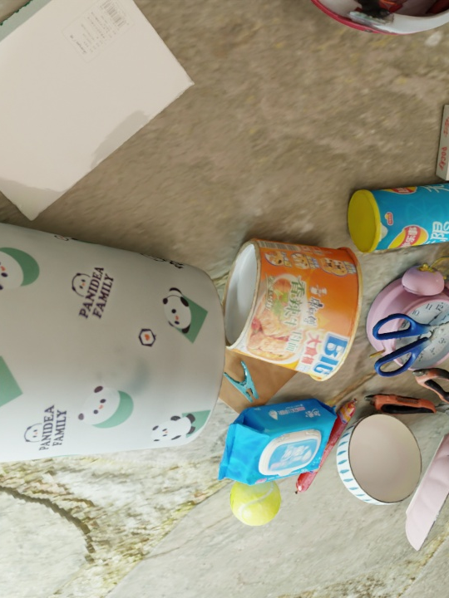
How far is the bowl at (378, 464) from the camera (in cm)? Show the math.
Edge pixels: (378, 413), (378, 505)
True span ≈ 12.1 cm
Apparent span = 505 − 413 = 92 px
Focal length ≈ 760 px
Distance = focal length × true span / apparent span = 760 × 12.1 / 92 = 100.0 cm
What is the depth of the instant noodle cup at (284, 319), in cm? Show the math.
Edge pixels: (315, 246), (315, 380)
True span ≈ 14.5 cm
Apparent span = 380 − 246 = 134 px
Distance = focal length × true span / apparent span = 760 × 14.5 / 134 = 82.2 cm
